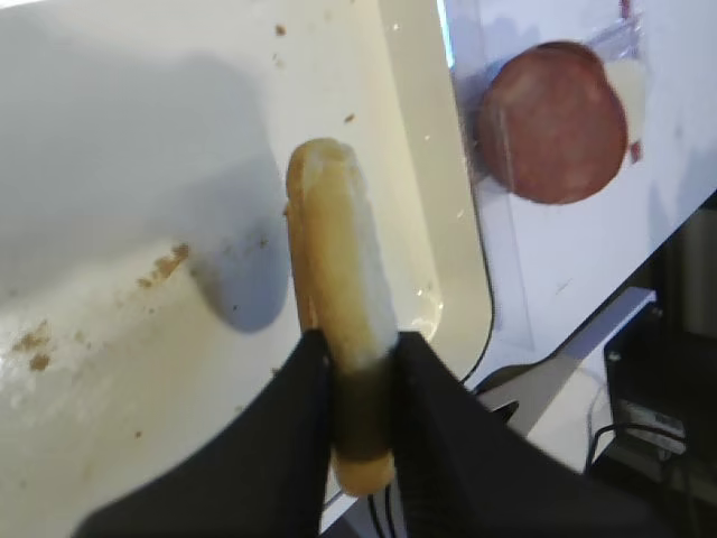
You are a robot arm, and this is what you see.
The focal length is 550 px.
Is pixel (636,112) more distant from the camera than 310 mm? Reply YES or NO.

NO.

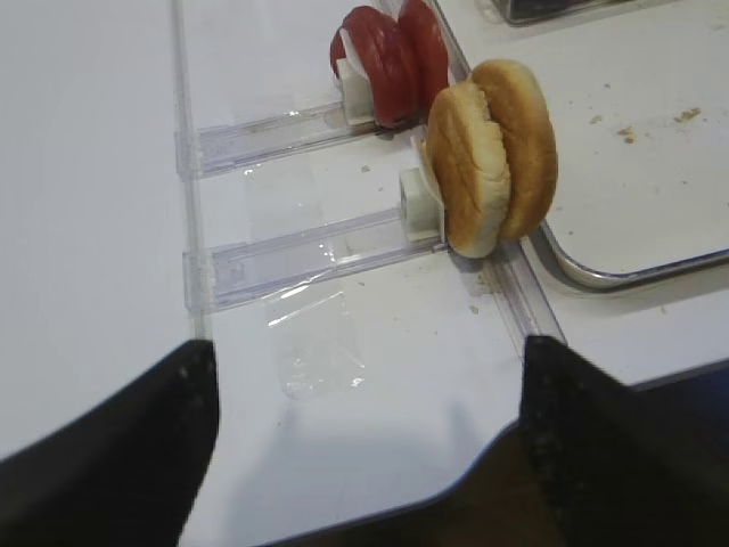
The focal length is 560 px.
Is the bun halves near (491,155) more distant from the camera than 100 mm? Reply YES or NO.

YES.

